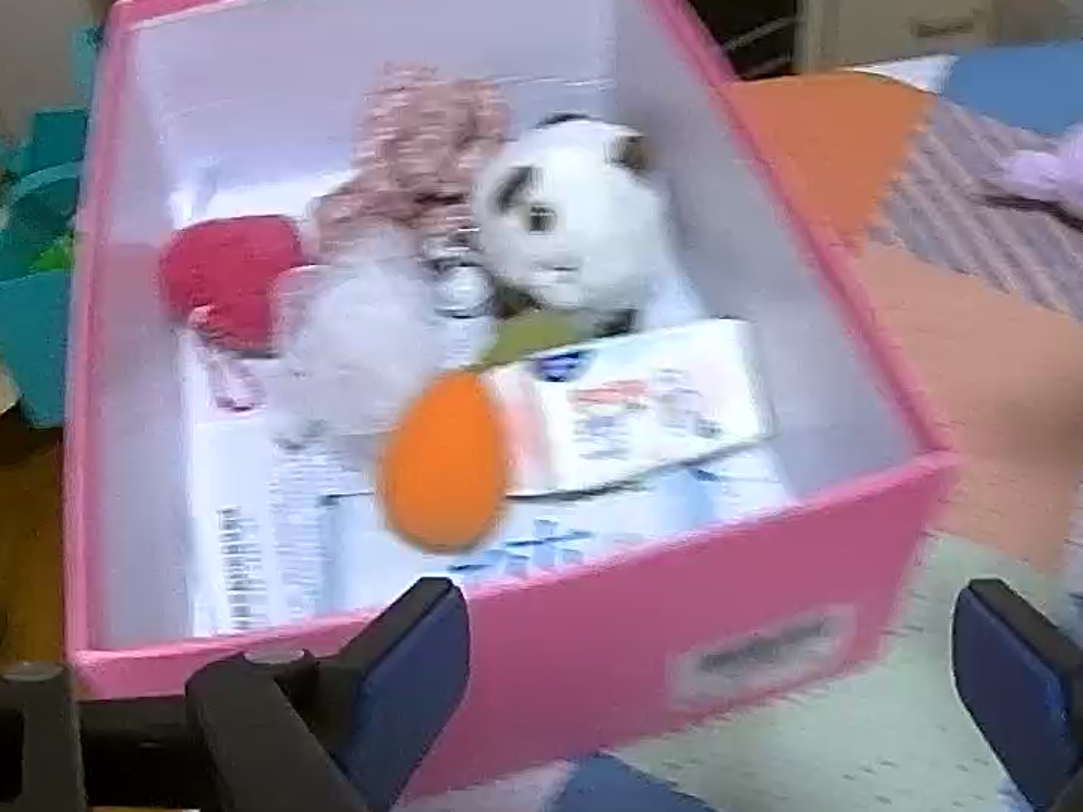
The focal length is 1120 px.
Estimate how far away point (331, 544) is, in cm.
35.0
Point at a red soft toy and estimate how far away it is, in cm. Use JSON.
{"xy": [226, 277], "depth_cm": 38.6}
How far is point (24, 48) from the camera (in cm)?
110.3
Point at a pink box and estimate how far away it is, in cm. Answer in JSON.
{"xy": [628, 614], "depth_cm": 25.1}
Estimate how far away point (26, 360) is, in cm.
90.0
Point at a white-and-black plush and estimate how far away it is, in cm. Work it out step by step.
Position in the image: (571, 217)
Opposite edges: (478, 252), (667, 205)
Apparent size = √((667 - 478)² + (252 - 205)²) = 195 px
Actual size ≈ 6.8 cm
Depth = focal length · actual size / apparent size = 1120 · 6.8 / 195 = 39.1 cm
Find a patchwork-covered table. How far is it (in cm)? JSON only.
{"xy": [838, 764], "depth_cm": 31.4}
